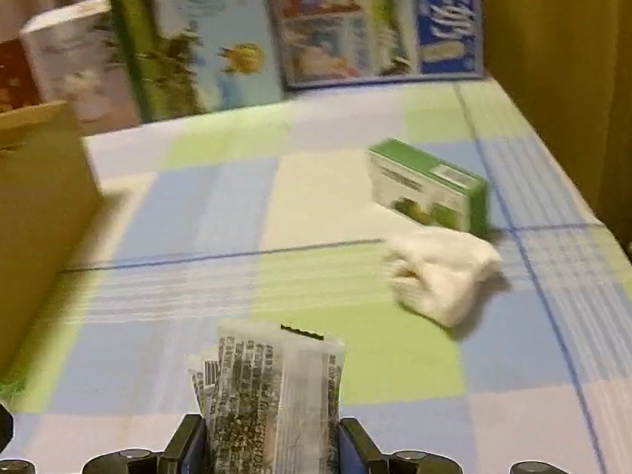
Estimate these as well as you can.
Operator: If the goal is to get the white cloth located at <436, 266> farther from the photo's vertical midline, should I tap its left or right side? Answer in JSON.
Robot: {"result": "left"}
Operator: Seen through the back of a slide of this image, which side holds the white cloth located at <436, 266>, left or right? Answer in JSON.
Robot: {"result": "left"}
